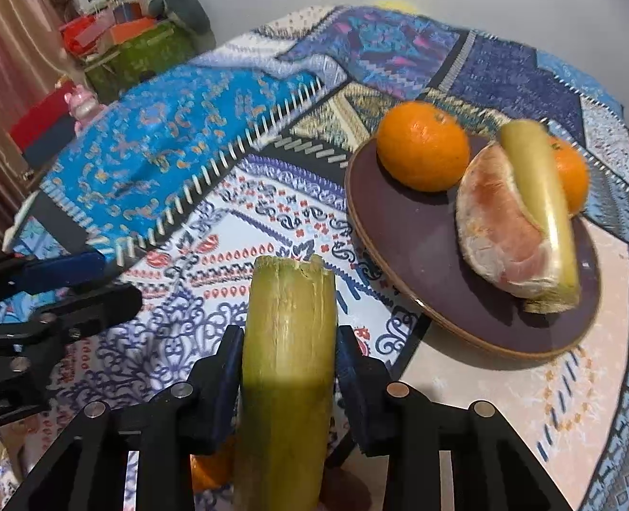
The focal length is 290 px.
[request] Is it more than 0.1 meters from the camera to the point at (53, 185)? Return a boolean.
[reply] true
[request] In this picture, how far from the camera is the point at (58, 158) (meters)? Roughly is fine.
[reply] Somewhere near 0.22 meters.
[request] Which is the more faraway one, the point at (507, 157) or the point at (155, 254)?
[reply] That's the point at (155, 254).
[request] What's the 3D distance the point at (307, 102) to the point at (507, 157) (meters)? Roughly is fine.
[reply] It comes to 0.19 meters.
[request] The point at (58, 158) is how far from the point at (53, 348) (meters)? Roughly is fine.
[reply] approx 0.28 meters
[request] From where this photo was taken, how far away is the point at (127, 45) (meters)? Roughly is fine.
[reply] It's about 0.83 meters away.
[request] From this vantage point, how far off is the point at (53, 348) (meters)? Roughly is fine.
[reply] It's 0.07 meters away.
